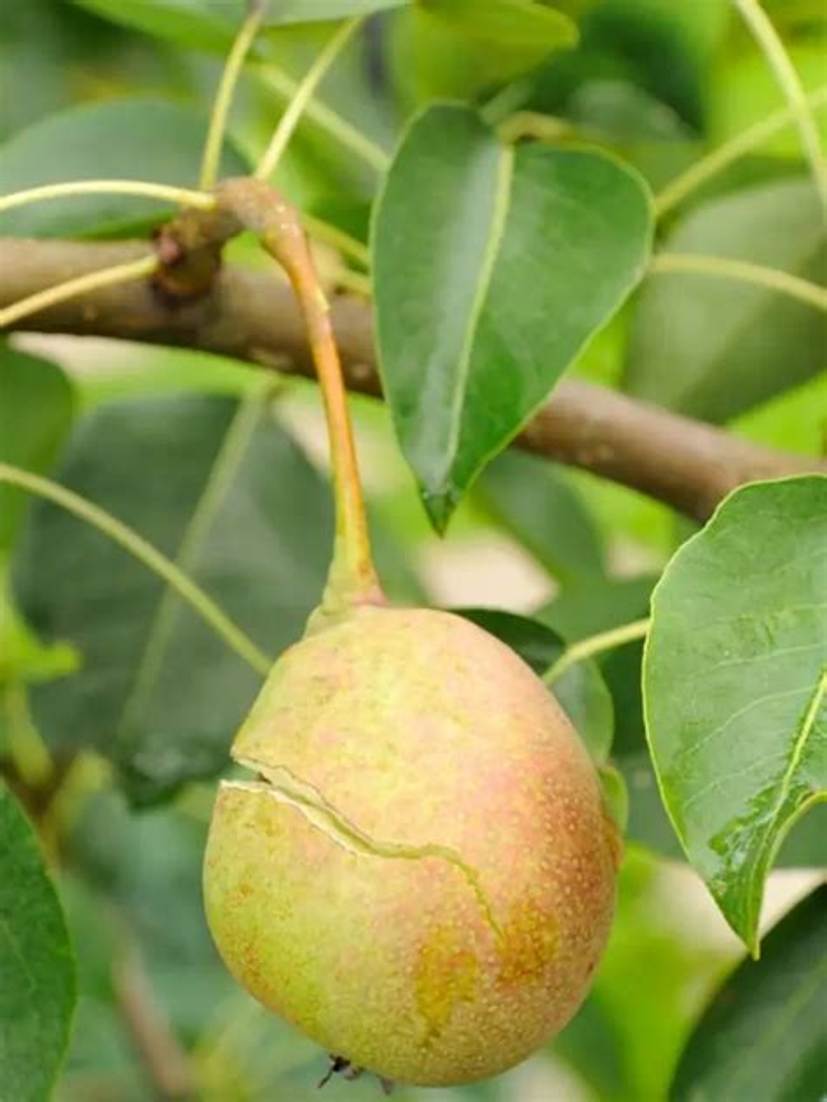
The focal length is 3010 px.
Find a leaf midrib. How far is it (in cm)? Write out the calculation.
Position in the image: (480, 300)
Endpoints: (445, 475), (508, 147)
Apparent size = sqrt((508 - 445)^2 + (475 - 147)^2) = 334 px
Physical size: about 5.1 cm
Depth = focal length * physical size / apparent size = 3010 * 5.1 / 334 = 46.0 cm
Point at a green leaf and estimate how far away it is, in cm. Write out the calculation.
Position in the image: (492, 286)
Endpoints: (433, 520), (534, 147)
Apparent size = sqrt((534 - 433)^2 + (520 - 147)^2) = 386 px
Physical size: about 5.7 cm
Depth = focal length * physical size / apparent size = 3010 * 5.7 / 386 = 44.4 cm
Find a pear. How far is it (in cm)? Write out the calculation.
Position in the image: (407, 822)
Endpoints: (281, 208), (456, 1080)
Apparent size = sqrt((456 - 281)^2 + (1080 - 208)^2) = 889 px
Physical size: about 11.1 cm
Depth = focal length * physical size / apparent size = 3010 * 11.1 / 889 = 37.6 cm
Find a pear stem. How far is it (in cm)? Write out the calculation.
Position in the image: (328, 372)
Endpoints: (266, 183), (370, 602)
Apparent size = sqrt((370 - 266)^2 + (602 - 183)^2) = 432 px
Physical size: about 5.8 cm
Depth = focal length * physical size / apparent size = 3010 * 5.8 / 432 = 40.4 cm
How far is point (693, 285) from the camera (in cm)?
58.0
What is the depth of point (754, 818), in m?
0.363
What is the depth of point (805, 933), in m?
0.440
